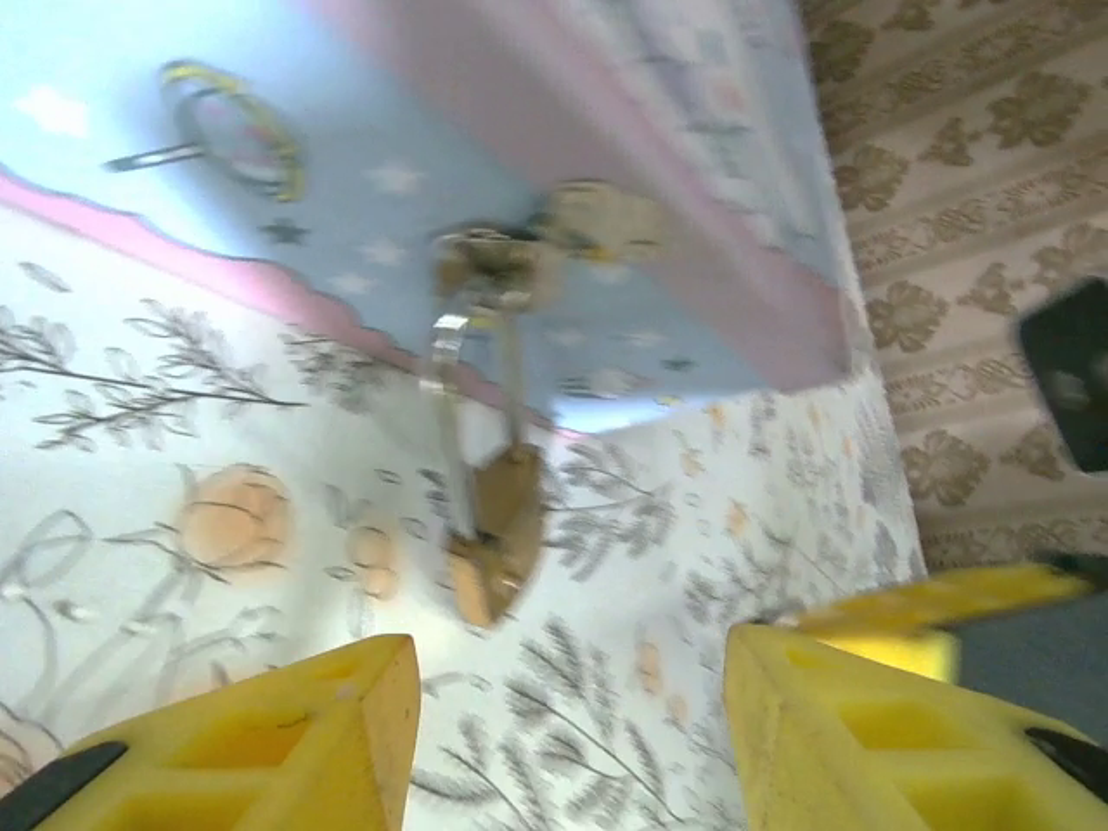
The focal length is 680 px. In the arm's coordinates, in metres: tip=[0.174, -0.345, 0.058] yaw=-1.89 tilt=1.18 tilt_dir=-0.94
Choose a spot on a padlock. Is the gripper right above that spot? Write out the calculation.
Padlock: at (494, 521)
Going straight down, the gripper lands at: (359, 674)
Error right in the picture ≈ 0.010 m
Error up in the picture ≈ 0.027 m
Picture right, in the arm's axes = (cos(yaw), sin(yaw)) = (cos(-1.89), sin(-1.89)) = (-0.314, -0.949)
Picture up, in the arm's axes = (-sin(yaw), cos(yaw)) = (0.949, -0.314)
Move = error right × picture right + error up × picture up = 0.010 × (-0.314, -0.949) + 0.027 × (0.949, -0.314) = (0.022, -0.018) m
New position = tip + move = (0.174, -0.345) + (0.022, -0.018) = (0.196, -0.363) m
Length of the move = √(0.022² + (-0.018)²) = 0.028 m
Lined up (within 0.02 m)? 0.028 ≥ 0.02, so no
